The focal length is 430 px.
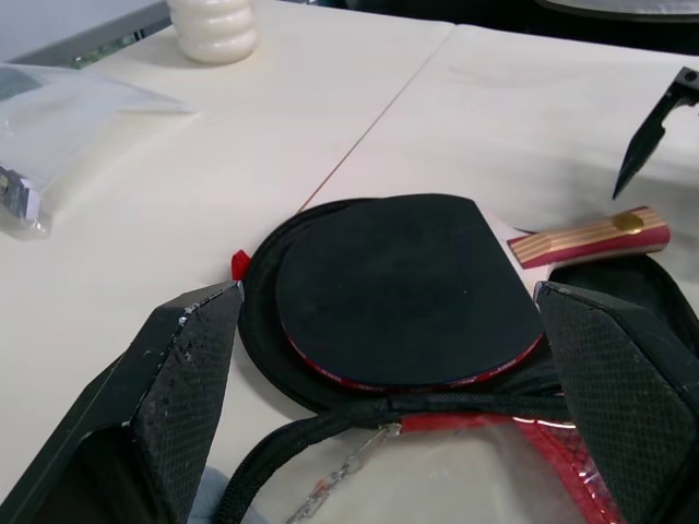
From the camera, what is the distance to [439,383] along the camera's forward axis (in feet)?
0.703

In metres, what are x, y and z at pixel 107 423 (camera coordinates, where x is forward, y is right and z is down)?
(0.056, -0.032, 0.021)

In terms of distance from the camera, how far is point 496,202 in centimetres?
33.2

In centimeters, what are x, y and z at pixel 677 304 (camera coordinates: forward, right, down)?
(25.4, 19.8, 2.3)

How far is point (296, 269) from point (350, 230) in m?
0.049

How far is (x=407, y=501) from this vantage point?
0.623 feet

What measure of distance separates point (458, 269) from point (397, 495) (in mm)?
136

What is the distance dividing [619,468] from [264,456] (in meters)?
0.115

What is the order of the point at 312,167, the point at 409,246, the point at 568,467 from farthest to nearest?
the point at 312,167 > the point at 409,246 > the point at 568,467

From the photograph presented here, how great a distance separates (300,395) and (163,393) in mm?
159

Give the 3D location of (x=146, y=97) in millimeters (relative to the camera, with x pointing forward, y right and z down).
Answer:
(422, -200, -168)

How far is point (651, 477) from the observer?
0.063 metres

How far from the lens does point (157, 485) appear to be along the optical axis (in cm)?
6.2

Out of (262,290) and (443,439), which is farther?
(262,290)

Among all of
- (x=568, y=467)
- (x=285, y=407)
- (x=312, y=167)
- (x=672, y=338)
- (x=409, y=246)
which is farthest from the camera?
(x=312, y=167)

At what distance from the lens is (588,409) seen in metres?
0.080

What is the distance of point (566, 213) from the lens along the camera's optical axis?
322mm

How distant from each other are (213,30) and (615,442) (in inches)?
21.69

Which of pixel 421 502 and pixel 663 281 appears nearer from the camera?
pixel 421 502

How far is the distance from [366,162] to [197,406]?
12.60 inches

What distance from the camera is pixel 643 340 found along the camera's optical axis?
67 millimetres

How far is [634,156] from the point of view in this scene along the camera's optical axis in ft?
0.948

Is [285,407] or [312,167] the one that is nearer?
[285,407]
